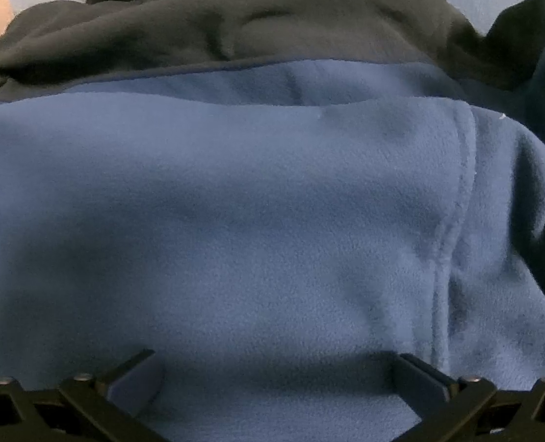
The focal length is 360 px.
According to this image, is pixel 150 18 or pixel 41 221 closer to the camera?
pixel 41 221

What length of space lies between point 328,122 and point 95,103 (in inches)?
4.81

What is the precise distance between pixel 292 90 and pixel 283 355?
0.166 metres

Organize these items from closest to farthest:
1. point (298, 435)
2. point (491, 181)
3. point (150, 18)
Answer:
1. point (298, 435)
2. point (491, 181)
3. point (150, 18)

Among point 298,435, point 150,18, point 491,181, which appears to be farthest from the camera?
point 150,18

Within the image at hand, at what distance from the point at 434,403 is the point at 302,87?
0.199 meters

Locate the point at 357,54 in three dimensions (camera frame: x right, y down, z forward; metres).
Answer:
(0.057, -0.117, 0.230)

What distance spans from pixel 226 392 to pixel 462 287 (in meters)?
0.115

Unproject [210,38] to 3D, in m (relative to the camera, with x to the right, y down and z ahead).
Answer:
(-0.042, -0.124, 0.224)

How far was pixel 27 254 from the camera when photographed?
0.512 feet

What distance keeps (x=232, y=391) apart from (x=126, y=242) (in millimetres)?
81

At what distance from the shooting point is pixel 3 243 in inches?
6.18

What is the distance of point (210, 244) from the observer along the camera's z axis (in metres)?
0.159

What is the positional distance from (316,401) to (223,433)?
40 mm

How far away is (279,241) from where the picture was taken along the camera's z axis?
0.521 feet

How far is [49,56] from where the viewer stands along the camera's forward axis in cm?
22.4

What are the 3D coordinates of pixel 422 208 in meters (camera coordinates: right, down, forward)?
(0.066, -0.006, 0.152)

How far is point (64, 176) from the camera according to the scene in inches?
6.14

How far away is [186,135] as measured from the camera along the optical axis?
6.60 inches

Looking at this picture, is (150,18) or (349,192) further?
(150,18)

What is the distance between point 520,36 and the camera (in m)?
0.208

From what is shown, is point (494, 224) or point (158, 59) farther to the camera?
point (158, 59)

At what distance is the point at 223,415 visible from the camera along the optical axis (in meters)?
0.130
